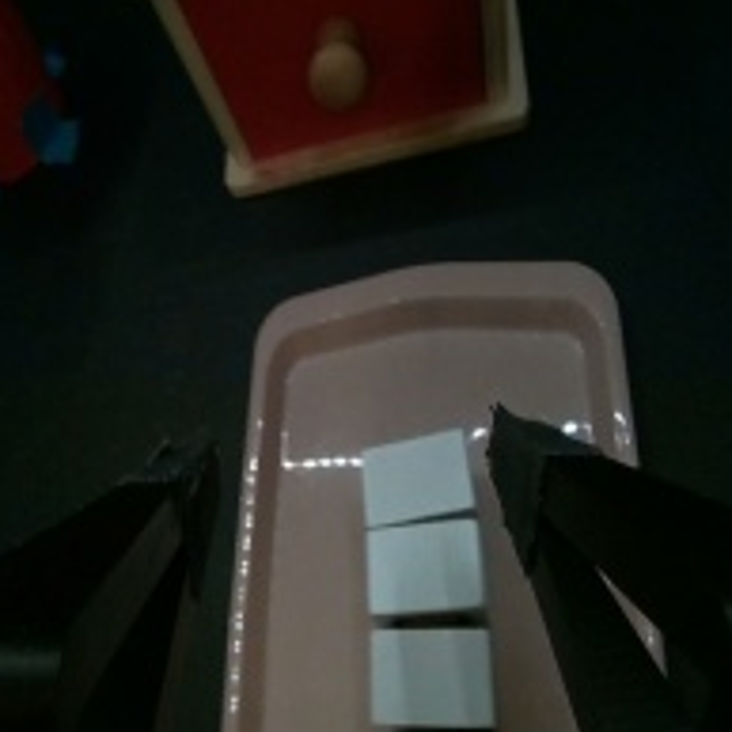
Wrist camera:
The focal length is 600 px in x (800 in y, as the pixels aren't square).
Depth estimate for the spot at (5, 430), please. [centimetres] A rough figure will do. The camera is 31 centimetres from the spot at (5, 430).
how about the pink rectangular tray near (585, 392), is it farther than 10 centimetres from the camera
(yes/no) yes
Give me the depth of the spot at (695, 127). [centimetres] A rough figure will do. 26 centimetres.
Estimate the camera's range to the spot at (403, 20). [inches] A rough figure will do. Depth: 10 inches.
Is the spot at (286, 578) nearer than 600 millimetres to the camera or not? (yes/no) yes
